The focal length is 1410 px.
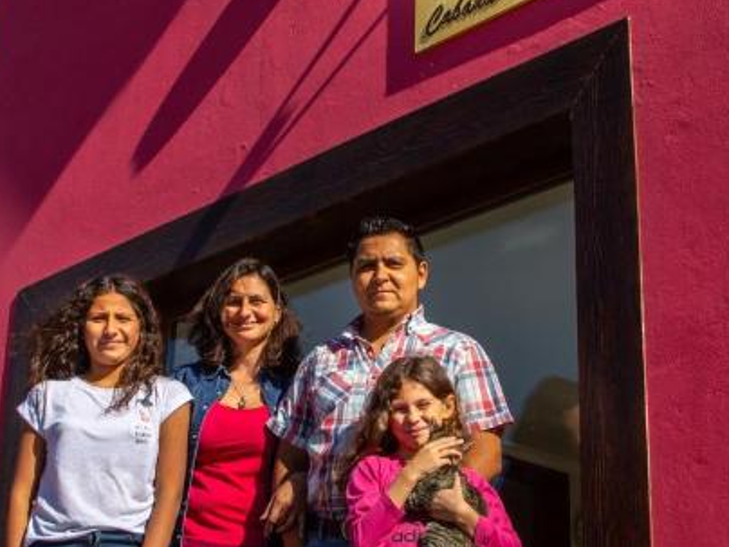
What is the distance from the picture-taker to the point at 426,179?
4765mm

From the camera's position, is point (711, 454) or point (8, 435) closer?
point (711, 454)

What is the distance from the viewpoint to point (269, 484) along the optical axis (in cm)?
387

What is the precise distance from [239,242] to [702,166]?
2022 mm

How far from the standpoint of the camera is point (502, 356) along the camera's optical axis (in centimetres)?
477

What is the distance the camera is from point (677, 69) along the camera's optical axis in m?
4.06

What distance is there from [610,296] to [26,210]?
3520 millimetres

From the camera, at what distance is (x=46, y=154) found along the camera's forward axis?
6.59 meters

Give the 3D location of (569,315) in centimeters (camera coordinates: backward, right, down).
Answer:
(-449, 64, 13)

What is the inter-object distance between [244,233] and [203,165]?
18.8 inches

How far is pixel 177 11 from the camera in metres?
6.10

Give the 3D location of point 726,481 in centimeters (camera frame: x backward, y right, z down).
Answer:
(-353, 89, 51)

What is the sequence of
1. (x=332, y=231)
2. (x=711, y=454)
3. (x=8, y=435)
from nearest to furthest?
(x=711, y=454)
(x=332, y=231)
(x=8, y=435)

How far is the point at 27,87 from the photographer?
272 inches

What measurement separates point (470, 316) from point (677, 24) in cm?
128

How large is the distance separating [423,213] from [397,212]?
89 mm

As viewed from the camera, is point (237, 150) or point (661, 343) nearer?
point (661, 343)

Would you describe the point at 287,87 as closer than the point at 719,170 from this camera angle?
No

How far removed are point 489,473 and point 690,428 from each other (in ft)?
1.83

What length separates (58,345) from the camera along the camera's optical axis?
402 cm

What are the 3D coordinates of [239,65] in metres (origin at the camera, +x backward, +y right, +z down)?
(-5.65, -0.50, -0.83)

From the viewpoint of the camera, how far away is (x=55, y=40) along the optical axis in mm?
6857

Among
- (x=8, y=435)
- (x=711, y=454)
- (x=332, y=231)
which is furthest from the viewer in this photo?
(x=8, y=435)
